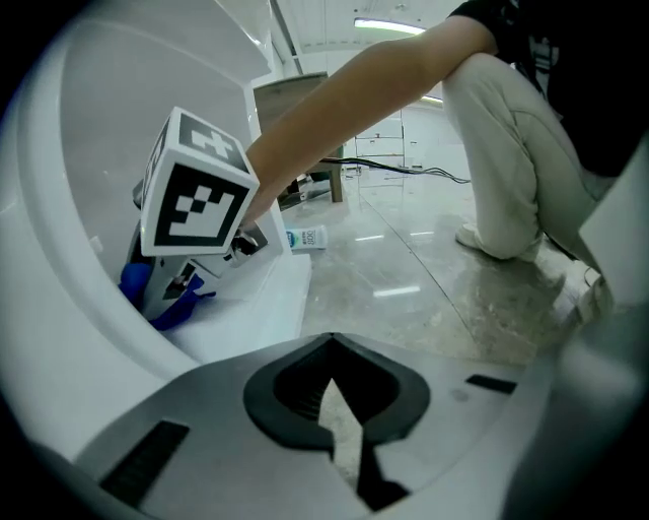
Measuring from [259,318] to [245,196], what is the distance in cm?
15.2

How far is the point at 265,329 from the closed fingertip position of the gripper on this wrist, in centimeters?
11.8

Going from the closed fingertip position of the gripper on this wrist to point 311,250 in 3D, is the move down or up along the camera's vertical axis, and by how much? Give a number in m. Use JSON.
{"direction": "up", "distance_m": 0.079}

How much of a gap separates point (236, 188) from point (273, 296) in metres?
0.173

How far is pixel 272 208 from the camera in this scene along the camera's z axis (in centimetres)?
24.9

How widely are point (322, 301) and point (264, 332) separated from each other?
12.4 cm

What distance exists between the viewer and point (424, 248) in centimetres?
36.9

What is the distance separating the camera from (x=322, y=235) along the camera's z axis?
41.6cm

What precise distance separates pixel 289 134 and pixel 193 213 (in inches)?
4.43

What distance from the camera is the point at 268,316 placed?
0.197 meters

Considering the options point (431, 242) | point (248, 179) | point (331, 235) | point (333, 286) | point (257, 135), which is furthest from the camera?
point (331, 235)

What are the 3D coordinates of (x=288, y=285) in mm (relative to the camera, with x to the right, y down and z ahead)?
(-63, 45, 249)

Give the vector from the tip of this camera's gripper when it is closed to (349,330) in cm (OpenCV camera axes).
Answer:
(2.7, 5.5, 10.8)

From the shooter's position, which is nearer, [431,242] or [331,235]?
[431,242]

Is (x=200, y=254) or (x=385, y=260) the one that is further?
(x=385, y=260)

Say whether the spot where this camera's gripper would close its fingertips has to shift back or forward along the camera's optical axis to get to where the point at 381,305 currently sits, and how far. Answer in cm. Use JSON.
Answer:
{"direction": "forward", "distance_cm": 13.8}

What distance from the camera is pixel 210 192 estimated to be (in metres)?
0.076

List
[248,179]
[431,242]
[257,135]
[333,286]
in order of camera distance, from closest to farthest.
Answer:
1. [248,179]
2. [257,135]
3. [333,286]
4. [431,242]

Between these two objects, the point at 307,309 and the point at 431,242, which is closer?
the point at 307,309

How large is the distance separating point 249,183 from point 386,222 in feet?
1.736

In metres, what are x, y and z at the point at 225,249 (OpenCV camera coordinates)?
(-0.082, -0.008, 0.112)

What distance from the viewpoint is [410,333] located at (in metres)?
0.195

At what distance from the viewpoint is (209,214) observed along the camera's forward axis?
0.084 meters

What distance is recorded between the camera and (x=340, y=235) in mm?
500

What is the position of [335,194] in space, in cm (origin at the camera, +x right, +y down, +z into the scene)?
(5.2, -37.7, 85.3)

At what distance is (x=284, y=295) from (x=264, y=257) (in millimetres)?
92

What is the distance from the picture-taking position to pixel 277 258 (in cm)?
27.6
